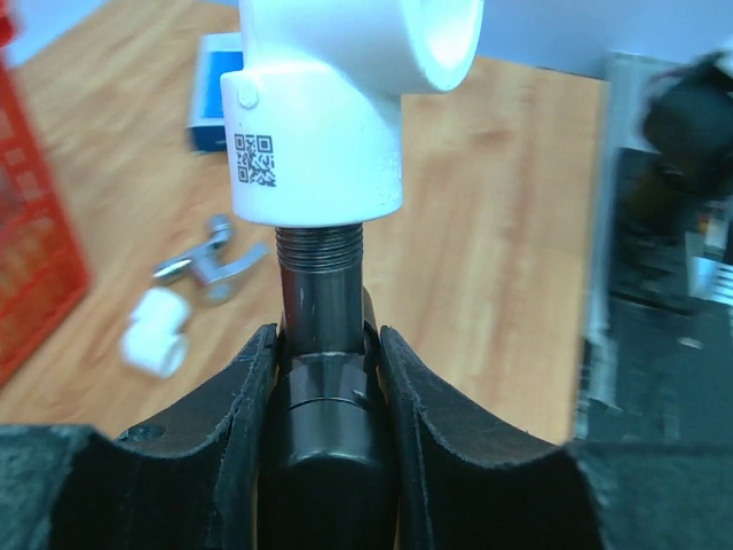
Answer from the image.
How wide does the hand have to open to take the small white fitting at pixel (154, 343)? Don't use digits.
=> Four centimetres
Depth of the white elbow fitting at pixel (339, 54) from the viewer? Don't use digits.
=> Eight centimetres
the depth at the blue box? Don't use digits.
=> Sixty centimetres
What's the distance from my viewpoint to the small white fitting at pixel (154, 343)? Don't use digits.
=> Thirty-six centimetres
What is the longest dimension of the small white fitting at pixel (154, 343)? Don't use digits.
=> Six centimetres
